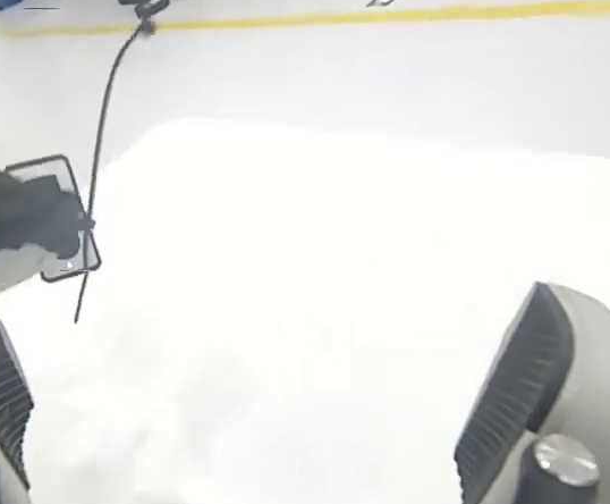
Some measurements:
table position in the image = (388, 234)
